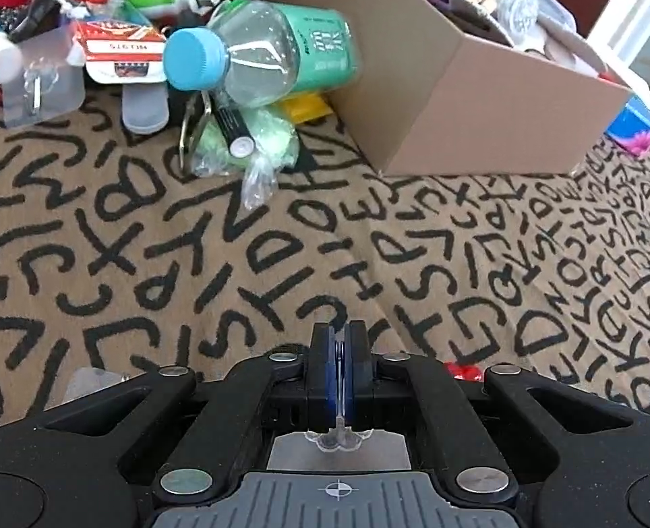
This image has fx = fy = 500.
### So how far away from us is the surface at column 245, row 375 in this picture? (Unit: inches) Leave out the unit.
3.9

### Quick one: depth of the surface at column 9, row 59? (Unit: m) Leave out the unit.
0.250

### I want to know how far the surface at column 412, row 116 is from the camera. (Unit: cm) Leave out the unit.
31.5

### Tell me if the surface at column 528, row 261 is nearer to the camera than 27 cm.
no

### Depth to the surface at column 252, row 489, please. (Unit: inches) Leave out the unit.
2.4

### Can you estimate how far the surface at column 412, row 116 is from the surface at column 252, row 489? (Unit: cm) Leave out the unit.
29.0

